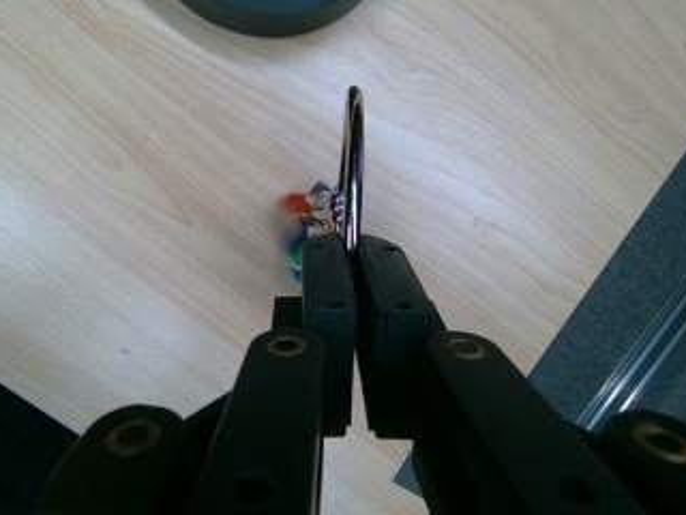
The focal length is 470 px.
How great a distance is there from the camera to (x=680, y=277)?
3.951ft

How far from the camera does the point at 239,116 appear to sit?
0.868ft

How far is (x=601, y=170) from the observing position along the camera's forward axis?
316mm

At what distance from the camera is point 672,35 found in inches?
12.70

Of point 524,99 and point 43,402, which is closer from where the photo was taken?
point 43,402

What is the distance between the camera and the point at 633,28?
31.6cm

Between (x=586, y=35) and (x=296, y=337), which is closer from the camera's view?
(x=296, y=337)

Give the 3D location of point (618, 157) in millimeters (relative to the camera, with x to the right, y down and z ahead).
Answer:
(180, -66, 318)

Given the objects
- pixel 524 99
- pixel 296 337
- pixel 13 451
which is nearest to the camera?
pixel 296 337

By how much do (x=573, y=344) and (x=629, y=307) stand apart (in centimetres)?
16.8

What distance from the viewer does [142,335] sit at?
25.9 centimetres

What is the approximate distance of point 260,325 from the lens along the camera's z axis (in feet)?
0.892

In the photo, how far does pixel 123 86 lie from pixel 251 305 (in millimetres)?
143

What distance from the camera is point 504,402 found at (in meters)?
0.062

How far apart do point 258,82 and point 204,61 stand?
0.032 m

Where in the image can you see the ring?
[350,151]

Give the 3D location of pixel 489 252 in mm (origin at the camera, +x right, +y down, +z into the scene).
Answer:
(92, -3, 301)

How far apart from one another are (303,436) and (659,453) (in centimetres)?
4.2
